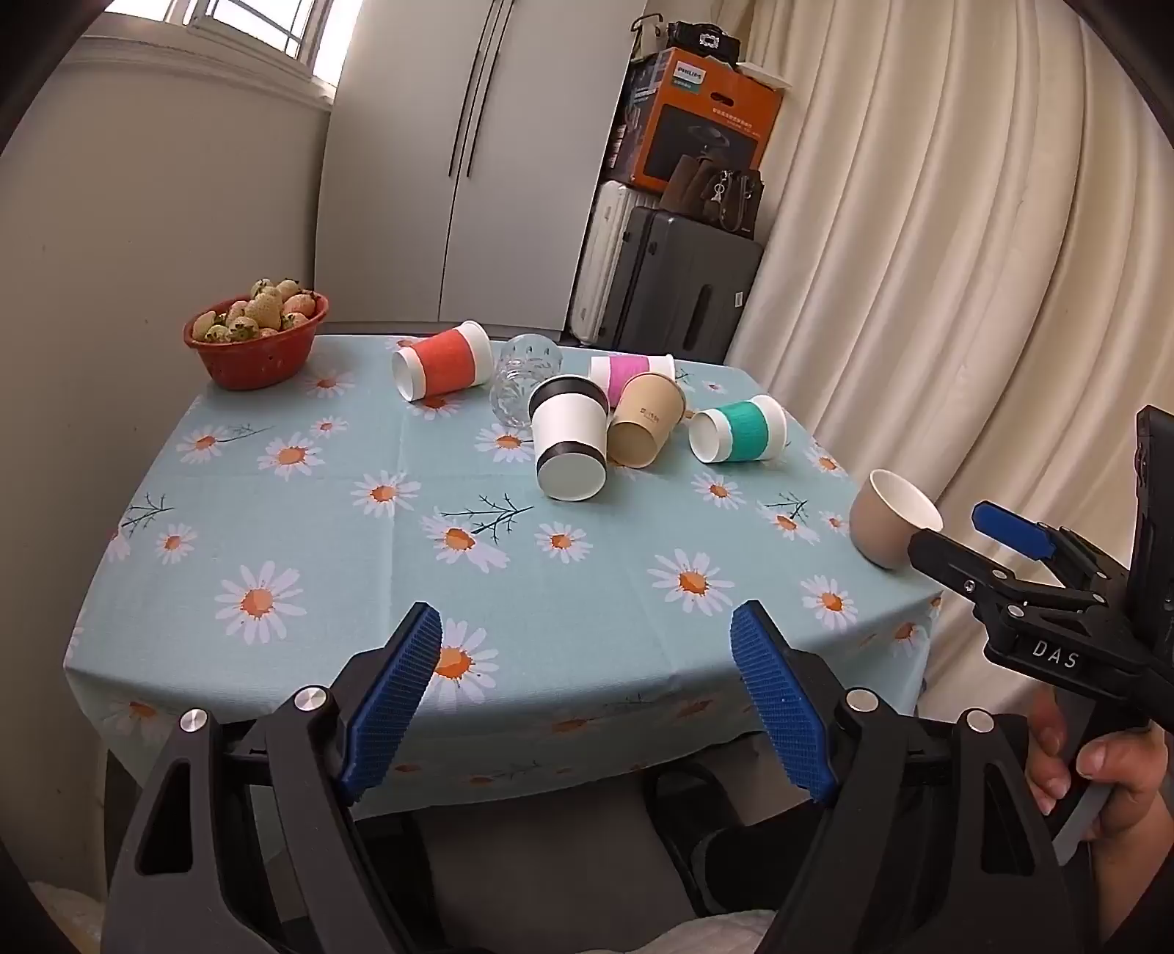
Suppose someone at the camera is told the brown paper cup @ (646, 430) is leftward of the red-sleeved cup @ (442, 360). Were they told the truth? no
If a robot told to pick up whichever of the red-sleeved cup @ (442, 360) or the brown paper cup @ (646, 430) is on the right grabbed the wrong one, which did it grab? the red-sleeved cup
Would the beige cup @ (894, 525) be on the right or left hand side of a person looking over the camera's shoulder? right
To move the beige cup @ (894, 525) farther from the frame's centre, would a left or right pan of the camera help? left
